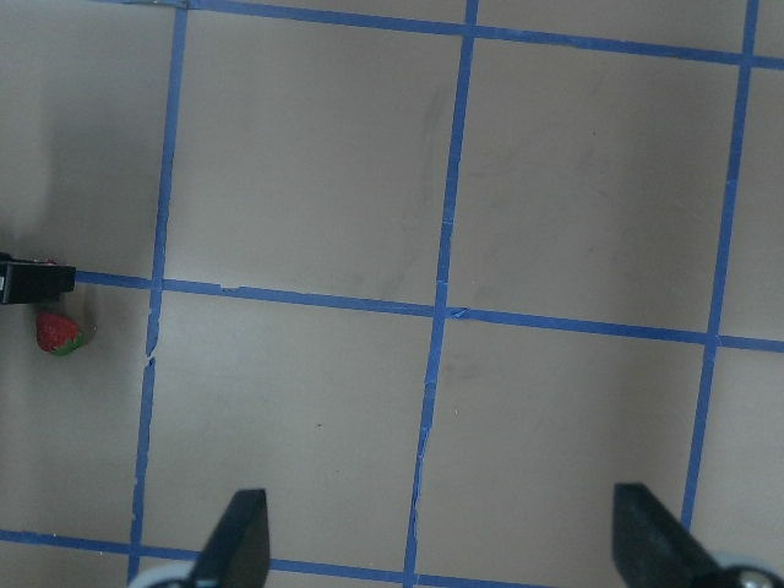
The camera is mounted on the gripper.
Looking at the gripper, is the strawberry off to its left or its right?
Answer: left
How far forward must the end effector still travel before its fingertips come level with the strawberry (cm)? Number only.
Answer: 29.8
